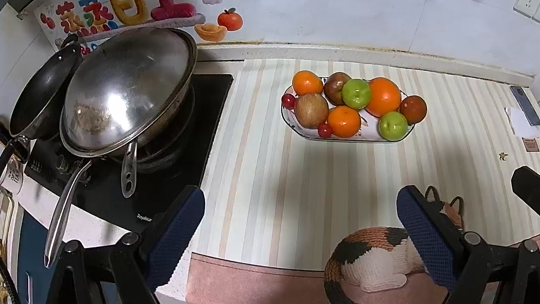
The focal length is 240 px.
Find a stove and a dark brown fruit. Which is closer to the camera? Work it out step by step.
Stove: at (161, 181), depth: about 39.9 cm
Dark brown fruit: at (333, 85), depth: about 46.2 cm
Depths: 39.9 < 46.2
Answer: stove
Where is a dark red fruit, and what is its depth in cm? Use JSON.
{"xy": [288, 99], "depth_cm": 46.3}
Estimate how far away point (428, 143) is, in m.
0.451
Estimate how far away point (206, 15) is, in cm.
50.7
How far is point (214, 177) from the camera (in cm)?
41.4
